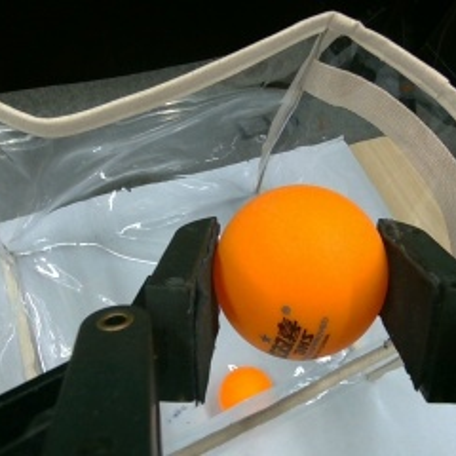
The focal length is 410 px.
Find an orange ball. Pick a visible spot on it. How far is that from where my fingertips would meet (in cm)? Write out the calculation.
Where the fingertips would meet: at (296, 251), depth ≈ 11.2 cm
Orange ball: at (246, 382), depth ≈ 29.5 cm
Forward = object depth − fingertip depth = 29.5 − 11.2 = 18.3 cm
Right of the fingertips ≈ -2.1 cm
Down from the fingertips ≈ 10.5 cm
Straight-line distance = √(forward² + right² + down²) = √(18.3² + (-2.1)² + 10.5²) = 21.2 cm
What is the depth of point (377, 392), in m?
0.343
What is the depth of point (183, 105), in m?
0.232
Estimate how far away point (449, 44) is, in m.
1.357
